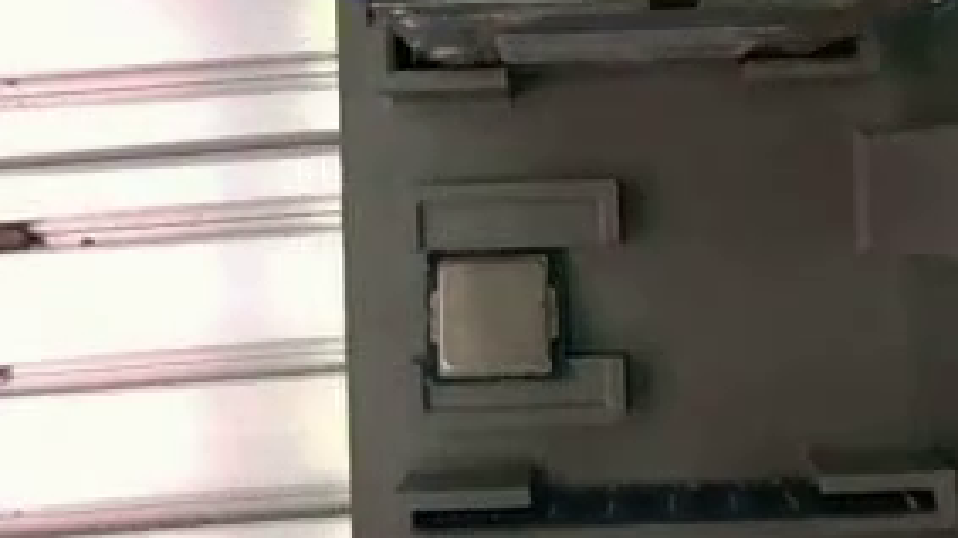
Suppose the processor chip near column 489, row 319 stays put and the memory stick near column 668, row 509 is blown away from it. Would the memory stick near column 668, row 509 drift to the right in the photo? yes
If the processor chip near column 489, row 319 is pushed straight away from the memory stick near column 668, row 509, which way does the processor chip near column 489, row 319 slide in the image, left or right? left
